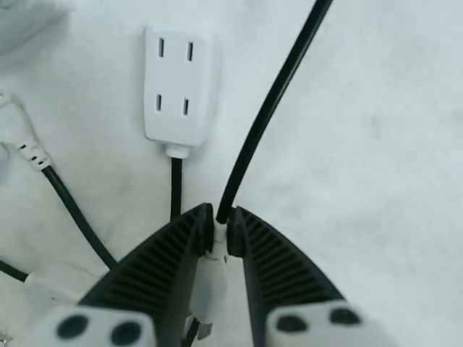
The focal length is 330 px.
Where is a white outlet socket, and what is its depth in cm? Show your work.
Location: (178, 90)
Opposite edges: (179, 158), (183, 32)
Size in pixels = sqrt((183 - 179)^2 + (158 - 32)^2) = 126 px
Real size: about 5.9 cm
Depth = focal length * real size / size in pixels = 330 * 5.9 / 126 = 15.5 cm
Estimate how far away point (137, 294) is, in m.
0.09
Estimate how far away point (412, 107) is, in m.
0.14
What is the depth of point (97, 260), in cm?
19.6
